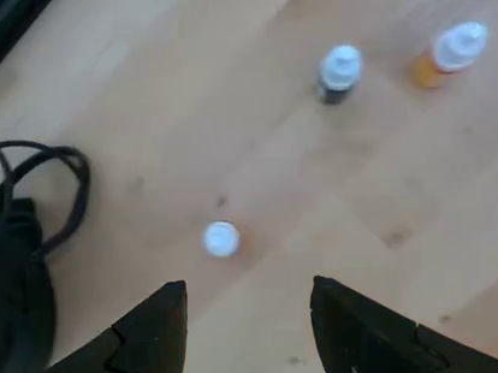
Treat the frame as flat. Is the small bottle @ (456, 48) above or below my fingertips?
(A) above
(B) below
A
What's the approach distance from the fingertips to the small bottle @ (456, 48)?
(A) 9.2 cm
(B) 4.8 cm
A
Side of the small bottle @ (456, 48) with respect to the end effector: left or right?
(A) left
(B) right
B
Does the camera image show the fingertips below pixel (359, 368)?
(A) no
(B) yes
A
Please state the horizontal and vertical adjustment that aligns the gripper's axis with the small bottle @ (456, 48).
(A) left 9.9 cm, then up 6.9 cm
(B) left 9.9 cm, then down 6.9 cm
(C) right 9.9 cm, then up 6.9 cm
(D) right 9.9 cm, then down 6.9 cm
C
